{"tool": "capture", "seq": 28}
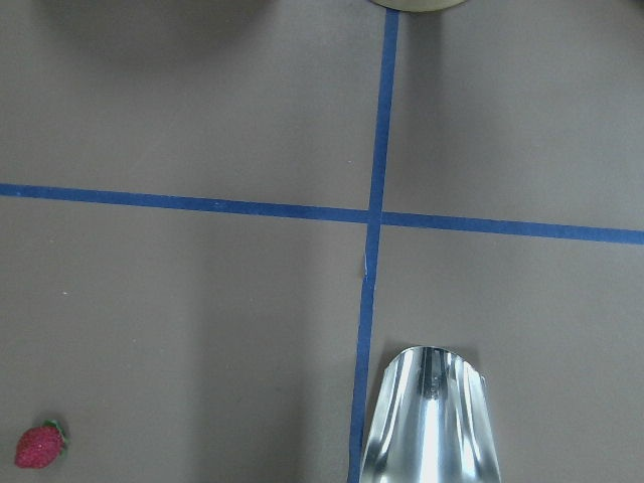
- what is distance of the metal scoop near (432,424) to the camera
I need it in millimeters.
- From the lens, the metal scoop near (432,424) is about 330 millimeters away.
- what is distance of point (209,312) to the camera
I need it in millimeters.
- The estimated depth of point (209,312) from the camera is 363 millimeters.
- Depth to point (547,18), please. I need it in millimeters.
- From the viewpoint of this photo, point (547,18) is 342 millimeters away.
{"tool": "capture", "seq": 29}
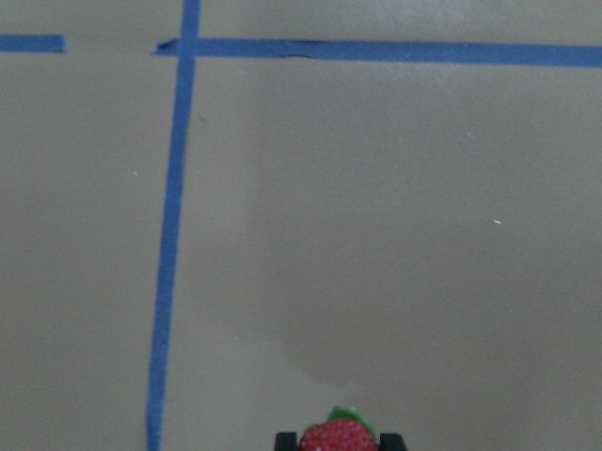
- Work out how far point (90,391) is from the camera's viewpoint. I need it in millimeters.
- Along the camera's viewing axis, point (90,391) is 230 millimeters out.
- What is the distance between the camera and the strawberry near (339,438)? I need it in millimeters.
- Judging by eye, the strawberry near (339,438) is 147 millimeters from the camera.
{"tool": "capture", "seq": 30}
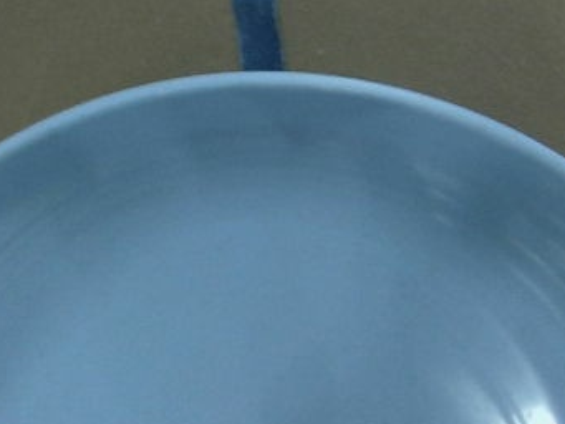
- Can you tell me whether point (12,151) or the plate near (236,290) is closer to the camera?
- Comparing how far point (12,151) and the plate near (236,290) are from the camera, the nearer is point (12,151).
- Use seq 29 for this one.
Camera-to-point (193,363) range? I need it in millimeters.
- Looking through the camera, point (193,363) is about 223 millimeters away.
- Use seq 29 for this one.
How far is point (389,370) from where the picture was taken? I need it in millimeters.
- From the lens, point (389,370) is about 209 millimeters away.
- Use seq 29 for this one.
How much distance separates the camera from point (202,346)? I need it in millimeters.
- The distance between the lens and point (202,346) is 222 millimeters.
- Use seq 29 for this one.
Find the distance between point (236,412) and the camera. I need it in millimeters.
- The distance between the lens and point (236,412) is 218 millimeters.
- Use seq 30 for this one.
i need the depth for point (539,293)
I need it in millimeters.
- In camera coordinates, point (539,293) has a depth of 162 millimeters.
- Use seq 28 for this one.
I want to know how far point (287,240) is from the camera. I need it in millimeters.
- The estimated depth of point (287,240) from the camera is 358 millimeters.
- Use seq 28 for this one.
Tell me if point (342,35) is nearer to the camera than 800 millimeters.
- yes
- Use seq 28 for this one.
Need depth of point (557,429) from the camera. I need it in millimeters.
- The photo places point (557,429) at a depth of 342 millimeters.
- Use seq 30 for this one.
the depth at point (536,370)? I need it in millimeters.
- Point (536,370) has a depth from the camera of 166 millimeters.
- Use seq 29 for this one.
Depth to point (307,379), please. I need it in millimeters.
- Point (307,379) sits 214 millimeters from the camera.
